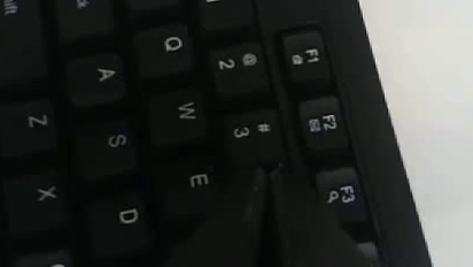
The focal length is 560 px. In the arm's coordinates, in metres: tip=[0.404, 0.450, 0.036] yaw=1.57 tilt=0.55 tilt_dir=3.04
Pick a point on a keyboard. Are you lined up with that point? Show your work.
Keyboard: pixel (91, 73)
Going straight down, the gripper lands at: (258, 228)
Offset right in the image ≈ -0.045 m
Offset up in the image ≈ 0.039 m
Image right, in the arm's axes = (cos(yaw), sin(yaw)) = (cos(1.57), sin(1.57)) = (0.001, 1.000)
Image up, in the arm's axes = (-sin(yaw), cos(yaw)) = (-1.000, 0.001)
Move = offset right × image right + offset up × image up = -0.045 × (0.001, 1.000) + 0.039 × (-1.000, 0.001) = (-0.039, -0.045) m
New position = tip + move = (0.404, 0.450) + (-0.039, -0.045) = (0.365, 0.405) m
Length of the move = √((-0.039)² + (-0.045)²) = 0.060 m
Lined up (within 0.02 m)? 0.060 ≥ 0.02, so no
